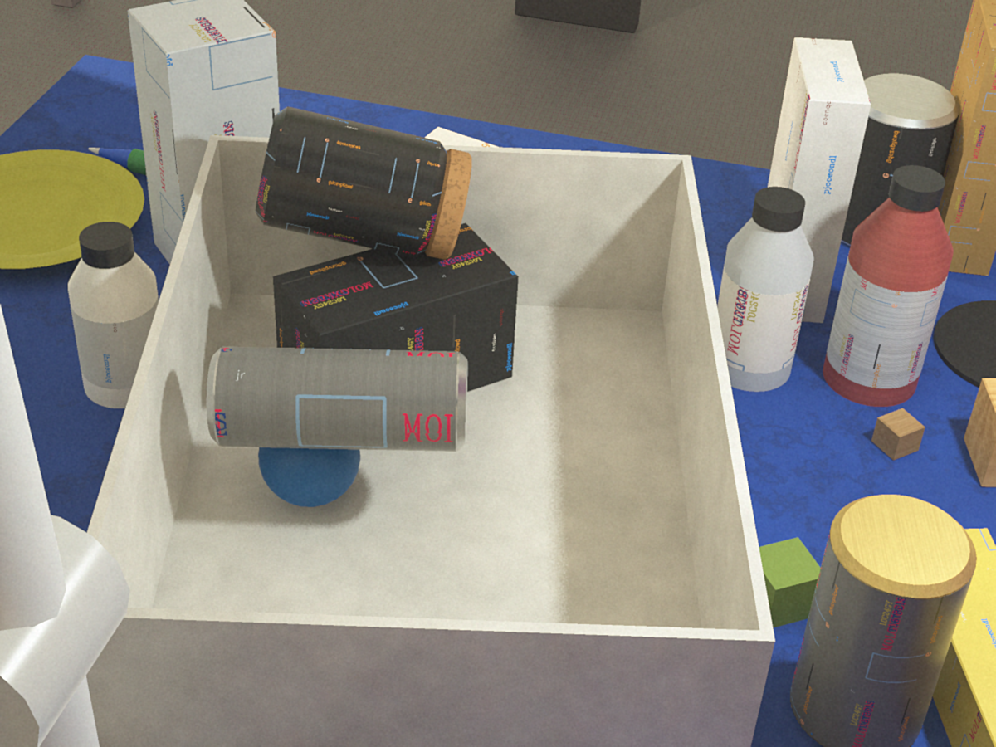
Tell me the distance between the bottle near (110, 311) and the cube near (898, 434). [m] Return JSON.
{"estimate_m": 0.468}

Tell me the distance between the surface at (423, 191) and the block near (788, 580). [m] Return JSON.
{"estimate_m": 0.297}

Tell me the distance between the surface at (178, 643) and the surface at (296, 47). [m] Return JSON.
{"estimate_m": 2.210}

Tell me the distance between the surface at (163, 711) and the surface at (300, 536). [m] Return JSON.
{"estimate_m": 0.182}

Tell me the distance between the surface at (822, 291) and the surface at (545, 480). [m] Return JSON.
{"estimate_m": 0.252}

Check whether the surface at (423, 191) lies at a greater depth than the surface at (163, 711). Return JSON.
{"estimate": true}

